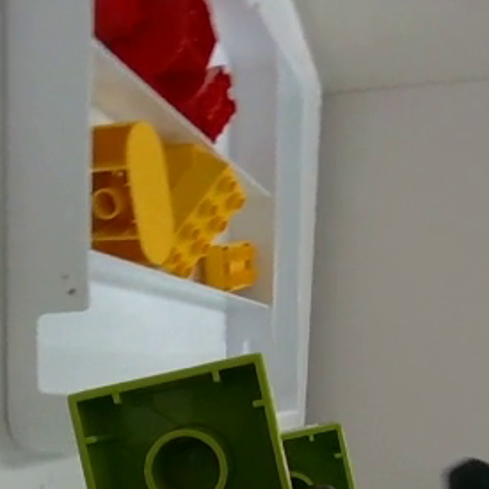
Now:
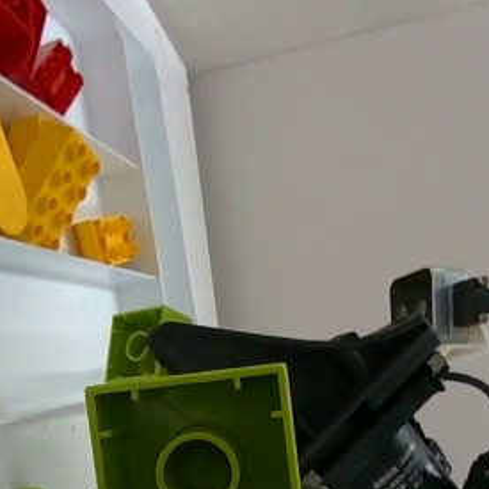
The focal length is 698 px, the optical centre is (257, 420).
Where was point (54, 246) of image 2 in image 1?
[187, 274]
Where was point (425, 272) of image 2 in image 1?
moved
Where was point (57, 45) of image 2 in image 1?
[219, 72]
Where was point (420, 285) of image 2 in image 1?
moved
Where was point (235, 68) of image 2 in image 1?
[370, 93]
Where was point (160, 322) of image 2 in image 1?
moved
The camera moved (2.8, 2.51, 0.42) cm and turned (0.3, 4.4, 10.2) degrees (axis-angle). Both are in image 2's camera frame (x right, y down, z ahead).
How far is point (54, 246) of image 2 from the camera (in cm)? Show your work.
In image 1: (187, 274)
Lens distortion: small
Corrected for the turn = (187, 274) rotated by (-0.3, -4.4, -10.2) degrees = (108, 296)
Parallax in x = 108 - 54 = 54 px
Pixels from centre = 108 - 257 = -149 px
Depth = (focal length * move right - pixels from centre * move ahead) / parallax = (698 * 2.8 - (-149) * 0.42) / 54 = (1954.4 - (-62.58)) / 54 = 2016.98 / 54 = 37.4 cm
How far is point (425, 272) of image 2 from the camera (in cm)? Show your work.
In image 1: it moved, so can't triangulate
Estimated depth: about 35.9 cm
